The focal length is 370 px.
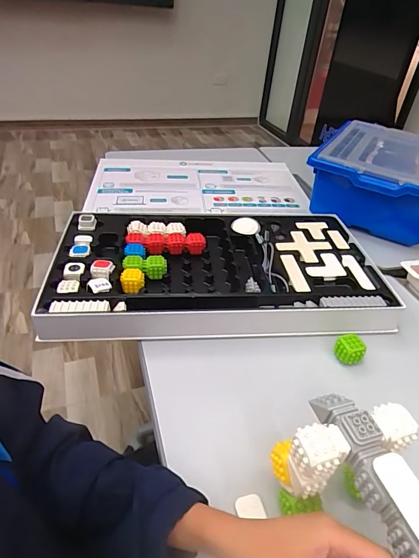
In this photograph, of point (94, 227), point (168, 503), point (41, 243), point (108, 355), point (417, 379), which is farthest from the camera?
point (41, 243)

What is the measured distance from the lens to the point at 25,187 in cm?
211.0

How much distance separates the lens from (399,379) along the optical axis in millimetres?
520

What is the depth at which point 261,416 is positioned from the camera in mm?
451

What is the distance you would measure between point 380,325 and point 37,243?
5.352 ft

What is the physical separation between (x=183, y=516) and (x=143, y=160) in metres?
0.914

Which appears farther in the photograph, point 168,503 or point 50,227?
point 50,227

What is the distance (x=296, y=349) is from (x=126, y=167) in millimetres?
707

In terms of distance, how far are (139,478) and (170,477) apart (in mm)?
30

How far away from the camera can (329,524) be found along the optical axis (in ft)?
0.928

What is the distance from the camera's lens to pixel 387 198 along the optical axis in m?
0.777

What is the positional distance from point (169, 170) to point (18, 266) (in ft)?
3.160

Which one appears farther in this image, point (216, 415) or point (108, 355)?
point (108, 355)

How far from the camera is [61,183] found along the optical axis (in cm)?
216.4

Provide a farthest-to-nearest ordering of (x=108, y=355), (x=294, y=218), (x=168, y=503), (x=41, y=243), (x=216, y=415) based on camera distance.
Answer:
(x=41, y=243) → (x=108, y=355) → (x=294, y=218) → (x=216, y=415) → (x=168, y=503)

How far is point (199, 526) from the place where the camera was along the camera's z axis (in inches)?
12.31

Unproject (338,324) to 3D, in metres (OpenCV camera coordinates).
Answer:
(0.199, 0.070, 0.568)

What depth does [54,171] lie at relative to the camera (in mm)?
2263

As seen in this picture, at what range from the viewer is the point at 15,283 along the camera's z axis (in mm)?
1536

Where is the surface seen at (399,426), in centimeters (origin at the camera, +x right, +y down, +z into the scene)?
(16.8, 13.0, 32.5)

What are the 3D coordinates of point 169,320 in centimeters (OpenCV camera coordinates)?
(-5.7, 5.9, 52.1)

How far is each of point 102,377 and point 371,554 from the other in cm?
106.9

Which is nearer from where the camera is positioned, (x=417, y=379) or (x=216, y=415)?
(x=216, y=415)
